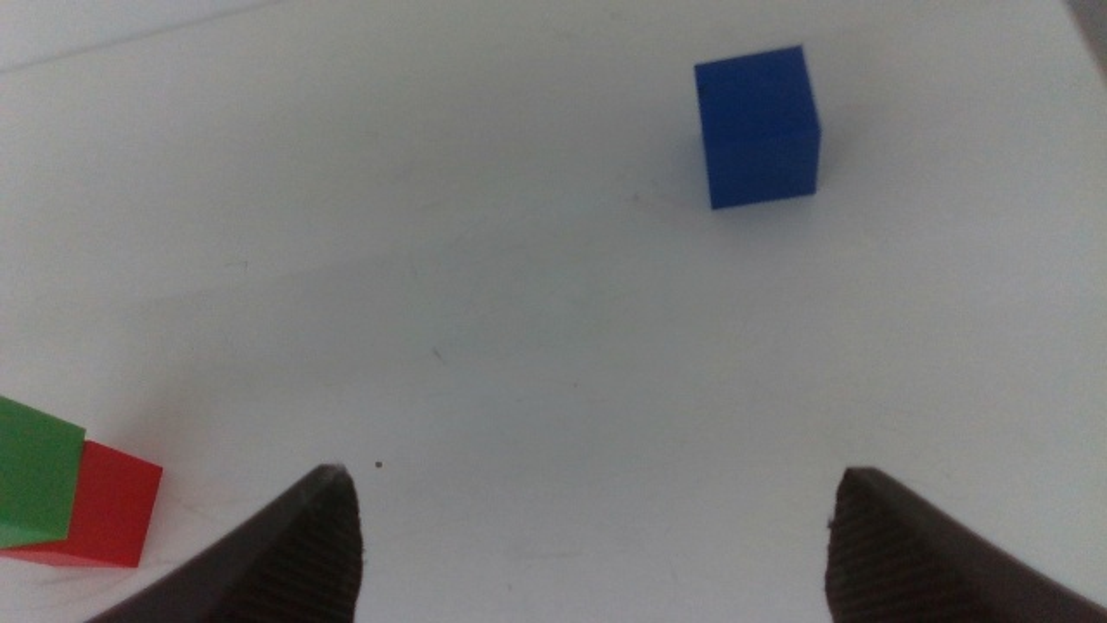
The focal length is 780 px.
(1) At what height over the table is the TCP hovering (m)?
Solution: I'd estimate 0.225m.
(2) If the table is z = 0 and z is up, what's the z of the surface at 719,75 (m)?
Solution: It's 0.051m up.
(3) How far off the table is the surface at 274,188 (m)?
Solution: Its height is 0.000m.
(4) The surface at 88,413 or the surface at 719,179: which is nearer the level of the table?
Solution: The surface at 88,413 is lower.
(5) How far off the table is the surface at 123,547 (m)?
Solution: It's 0.016m up.
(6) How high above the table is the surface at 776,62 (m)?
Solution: It's 0.052m up.
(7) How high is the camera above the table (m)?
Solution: It's 0.343m up.
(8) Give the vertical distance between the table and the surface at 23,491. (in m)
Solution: Its height is 0.085m.
